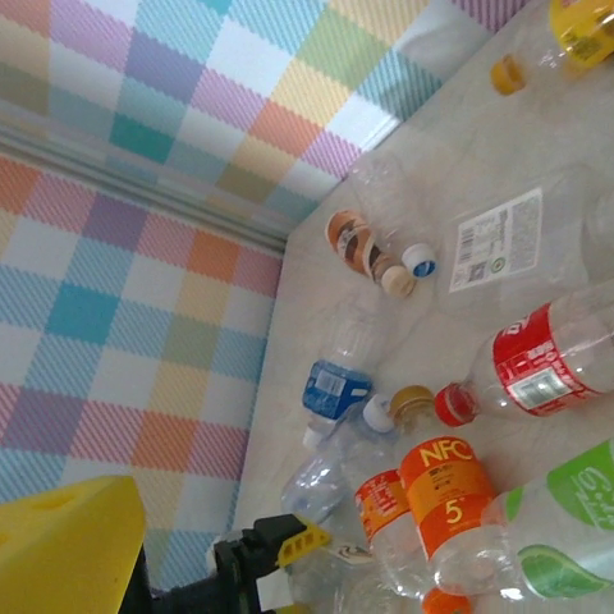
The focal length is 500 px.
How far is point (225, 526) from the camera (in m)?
0.841
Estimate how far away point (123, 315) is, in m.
0.840
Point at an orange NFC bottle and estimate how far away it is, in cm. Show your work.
Position in the image: (447, 485)
Endpoints: (409, 502), (486, 477)
Size in pixels = √((486 − 409)² + (502 − 477)²) = 81 px
True size ≈ 5.4 cm
Depth = focal length × true size / size in pixels = 500 × 5.4 / 81 = 33.3 cm
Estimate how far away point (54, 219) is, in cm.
82.1
